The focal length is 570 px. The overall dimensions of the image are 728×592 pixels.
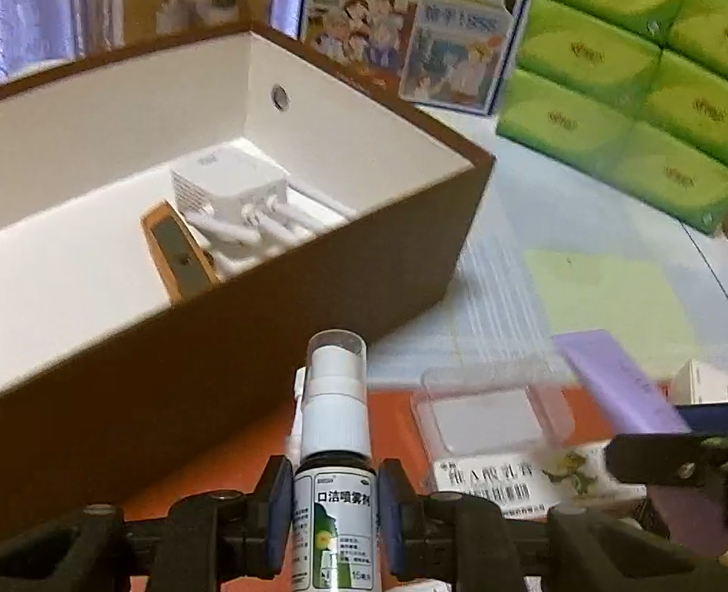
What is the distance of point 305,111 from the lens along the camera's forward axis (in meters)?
0.421

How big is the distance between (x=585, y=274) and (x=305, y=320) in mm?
275

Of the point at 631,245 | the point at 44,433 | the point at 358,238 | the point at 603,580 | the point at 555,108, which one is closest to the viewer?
the point at 603,580

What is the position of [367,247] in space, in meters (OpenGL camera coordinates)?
(0.002, 0.023, -0.271)

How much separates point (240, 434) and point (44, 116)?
0.840 ft

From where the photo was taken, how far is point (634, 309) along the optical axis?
1.409 feet

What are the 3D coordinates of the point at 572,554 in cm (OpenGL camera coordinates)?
(3.2, -3.9, -7.7)

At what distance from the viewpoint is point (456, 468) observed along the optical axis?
27.9 cm

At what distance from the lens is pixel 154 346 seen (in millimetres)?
202

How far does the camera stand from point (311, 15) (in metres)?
0.525

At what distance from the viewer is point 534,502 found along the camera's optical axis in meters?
0.271

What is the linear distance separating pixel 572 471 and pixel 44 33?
1572 millimetres

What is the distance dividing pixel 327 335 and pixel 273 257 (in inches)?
2.38

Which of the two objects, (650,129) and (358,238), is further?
(650,129)

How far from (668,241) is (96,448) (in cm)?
52.4

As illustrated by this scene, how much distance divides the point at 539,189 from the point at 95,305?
1.322 feet

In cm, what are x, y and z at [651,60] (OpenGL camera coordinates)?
(26.9, 22.2, -45.3)

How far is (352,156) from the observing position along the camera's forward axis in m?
0.402

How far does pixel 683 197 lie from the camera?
52.0cm

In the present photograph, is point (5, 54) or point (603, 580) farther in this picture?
point (5, 54)

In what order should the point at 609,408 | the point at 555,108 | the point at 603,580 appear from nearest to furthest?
the point at 603,580 → the point at 609,408 → the point at 555,108

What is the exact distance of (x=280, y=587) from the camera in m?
0.244

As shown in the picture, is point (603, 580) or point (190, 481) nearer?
point (603, 580)
